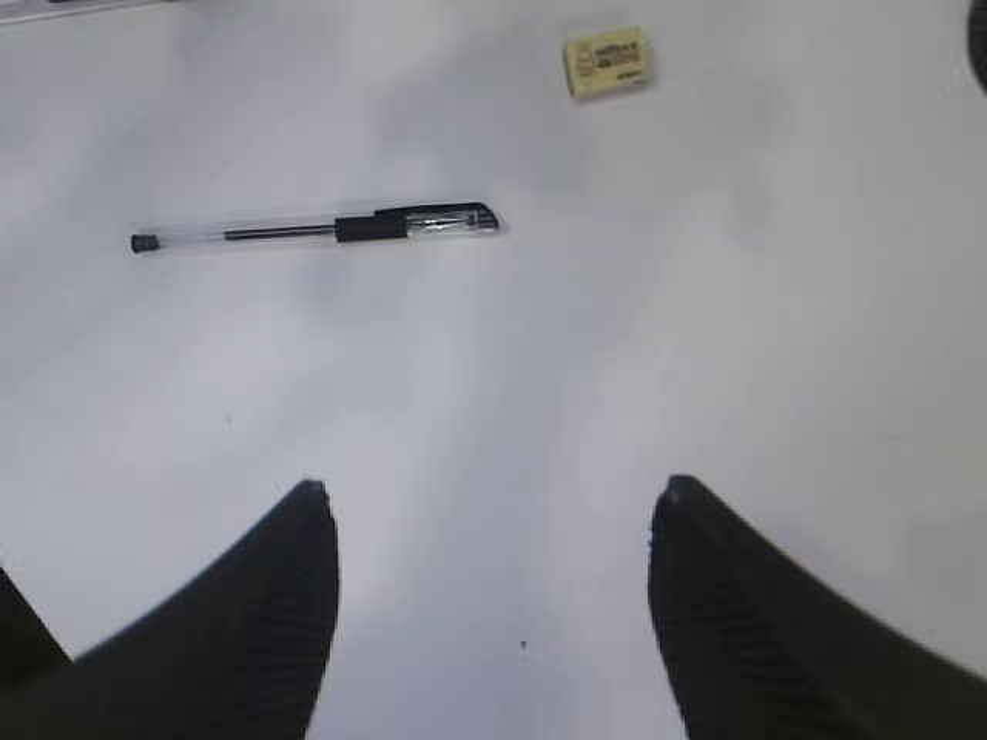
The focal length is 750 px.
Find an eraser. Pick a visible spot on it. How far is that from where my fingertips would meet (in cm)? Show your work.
Where the fingertips would meet: at (489, 499), depth: about 12.1 cm
Eraser: at (606, 60), depth: about 31.4 cm
Forward = object depth - fingertip depth = 31.4 - 12.1 = 19.3 cm
Right of the fingertips: about 4.7 cm
Down from the fingertips: about -14.1 cm
Total distance = sqrt(forward^2 + right^2 + down^2) = sqrt(19.3^2 + 4.7^2 + (-14.1)^2) = 24.4 cm
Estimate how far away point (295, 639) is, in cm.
9.7
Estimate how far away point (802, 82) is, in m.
0.33
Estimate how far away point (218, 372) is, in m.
0.32
